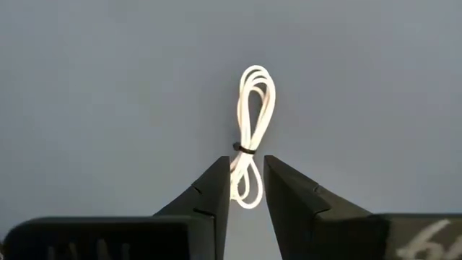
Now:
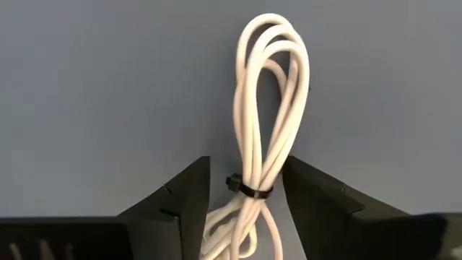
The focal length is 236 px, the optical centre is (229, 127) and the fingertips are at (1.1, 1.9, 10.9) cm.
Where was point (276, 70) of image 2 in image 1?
[258, 91]
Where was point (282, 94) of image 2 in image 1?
[262, 102]
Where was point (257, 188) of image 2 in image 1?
[248, 148]
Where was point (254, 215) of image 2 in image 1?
[246, 163]
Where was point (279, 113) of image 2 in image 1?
[259, 109]
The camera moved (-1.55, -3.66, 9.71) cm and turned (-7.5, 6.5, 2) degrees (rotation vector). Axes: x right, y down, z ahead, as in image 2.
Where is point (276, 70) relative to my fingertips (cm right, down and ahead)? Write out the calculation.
Same point in image 1: (258, 91)
Lens distortion: small
Without the rotation = (258, 91) rotated by (7.5, -6.5, -2) degrees = (230, 58)
Parallax in x = 230 - 276 = -46 px
Pixels from centre = 230 - 229 = 1 px
Depth = (focal length * move right - pixels from centre * move ahead) / parallax = (236 * (-1.55) - 1 * 9.71) / (-46) = (-365.8 - 9.71) / (-46) = -375.51 / (-46) = 8.2 cm
Right of the camera = (x - centre x) * depth / focal length = (276 - 229) * 8.2 / 236 = 1.6 cm
Down from the camera = (y - centre y) * depth / focal length = (70 - 127) * 8.2 / 236 = -2.0 cm
Offset = (right, down, depth) - fingertips = (1.6, -2.0, 8.2) - (1.1, 1.9, 10.9) = (0.5, -3.9, -2.7) cm
Between the fingers? no
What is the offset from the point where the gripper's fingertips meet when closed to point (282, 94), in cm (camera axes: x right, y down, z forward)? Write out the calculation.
Same point in image 1: (262, 102)
Lens distortion: small
Without the rotation = (262, 102) rotated by (7.5, -6.5, -2) degrees = (234, 70)
Parallax in x = 234 - 282 = -48 px
Pixels from centre = 234 - 229 = 5 px
Depth = (focal length * move right - pixels from centre * move ahead) / parallax = (236 * (-1.55) - 5 * 9.71) / (-48) = (-365.8 - 48.55) / (-48) = -414.35 / (-48) = 8.6 cm
Right of the camera = (x - centre x) * depth / focal length = (282 - 229) * 8.6 / 236 = 1.9 cm
Down from the camera = (y - centre y) * depth / focal length = (94 - 127) * 8.6 / 236 = -1.2 cm
Offset = (right, down, depth) - fingertips = (1.9, -1.2, 8.6) - (1.1, 1.9, 10.9) = (0.8, -3.1, -2.3) cm
Between the fingers? no
